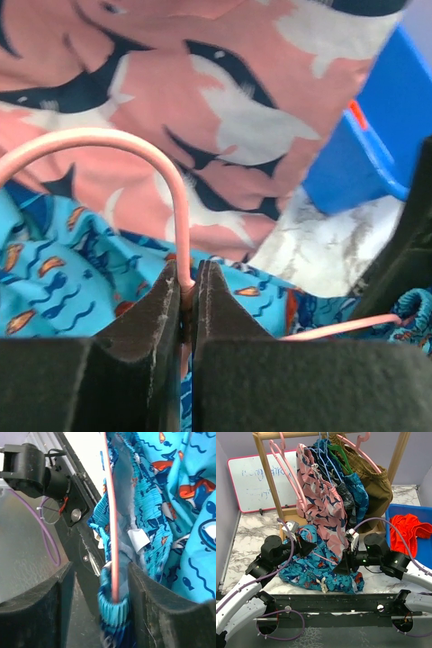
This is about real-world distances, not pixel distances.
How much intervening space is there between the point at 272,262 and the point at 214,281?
0.351 m

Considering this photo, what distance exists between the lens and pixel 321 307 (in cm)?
35.0

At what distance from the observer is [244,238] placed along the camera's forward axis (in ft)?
1.151

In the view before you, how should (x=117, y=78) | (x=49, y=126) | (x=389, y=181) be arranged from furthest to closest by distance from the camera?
(x=389, y=181)
(x=49, y=126)
(x=117, y=78)

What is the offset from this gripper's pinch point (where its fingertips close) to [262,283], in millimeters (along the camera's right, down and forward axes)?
(50, 41, 202)

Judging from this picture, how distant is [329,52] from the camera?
184mm

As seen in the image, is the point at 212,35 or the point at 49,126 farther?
the point at 49,126

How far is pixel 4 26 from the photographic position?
0.911 feet

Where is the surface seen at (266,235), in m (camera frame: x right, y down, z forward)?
(0.044, 0.017, 0.347)

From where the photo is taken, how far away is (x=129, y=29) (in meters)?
0.239

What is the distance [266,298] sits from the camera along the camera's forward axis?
0.341 m

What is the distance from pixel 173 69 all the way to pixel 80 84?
0.098m

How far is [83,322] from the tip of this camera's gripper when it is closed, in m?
0.137

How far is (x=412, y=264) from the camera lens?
8.71 inches

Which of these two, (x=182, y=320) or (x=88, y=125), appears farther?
(x=88, y=125)

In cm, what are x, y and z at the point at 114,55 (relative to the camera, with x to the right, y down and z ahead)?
(-7.1, -11.3, 27.4)

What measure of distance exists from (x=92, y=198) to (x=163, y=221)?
0.067m

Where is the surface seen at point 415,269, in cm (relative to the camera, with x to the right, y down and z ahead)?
(11.5, 3.1, 22.4)

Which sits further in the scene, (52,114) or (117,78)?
(52,114)

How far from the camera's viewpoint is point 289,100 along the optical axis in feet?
0.690

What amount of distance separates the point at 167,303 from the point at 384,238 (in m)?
0.564

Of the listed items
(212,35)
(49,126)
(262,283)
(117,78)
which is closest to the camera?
(212,35)

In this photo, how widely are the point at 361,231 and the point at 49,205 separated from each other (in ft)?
1.471

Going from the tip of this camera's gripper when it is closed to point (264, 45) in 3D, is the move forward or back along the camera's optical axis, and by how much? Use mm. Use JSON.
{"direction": "forward", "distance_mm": 57}

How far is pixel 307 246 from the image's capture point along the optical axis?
1.646ft

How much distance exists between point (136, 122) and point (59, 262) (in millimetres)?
121

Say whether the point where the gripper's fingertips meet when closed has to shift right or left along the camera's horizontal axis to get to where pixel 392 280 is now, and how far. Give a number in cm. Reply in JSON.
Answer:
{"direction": "right", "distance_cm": 10.8}
